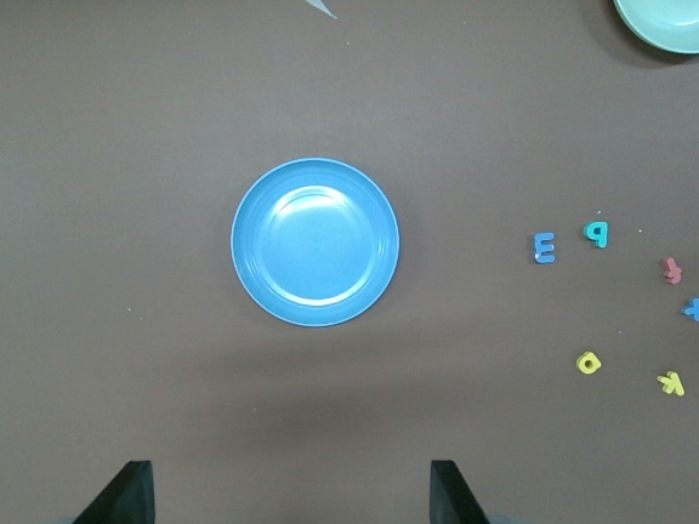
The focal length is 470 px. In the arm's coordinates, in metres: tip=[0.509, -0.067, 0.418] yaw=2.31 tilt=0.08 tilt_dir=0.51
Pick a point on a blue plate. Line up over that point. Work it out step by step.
Blue plate: at (314, 239)
Going straight down, the gripper lands at: (320, 288)
Error right in the picture ≈ -0.006 m
Error up in the picture ≈ 0.059 m
Picture right, in the arm's axes = (cos(yaw), sin(yaw)) = (cos(2.31), sin(2.31)) = (-0.674, 0.739)
Picture up, in the arm's axes = (-sin(yaw), cos(yaw)) = (-0.739, -0.674)
Move = error right · picture right + error up · picture up = -0.006 · (-0.674, 0.739) + 0.059 · (-0.739, -0.674) = (-0.040, -0.044) m
Target = tip + move = (0.509, -0.067) + (-0.040, -0.044) = (0.469, -0.111) m
Distance to move = √((-0.040)² + (-0.044)²) = 0.059 m
Lined up before moving (within 0.02 m)? 0.059 ≥ 0.02, so no
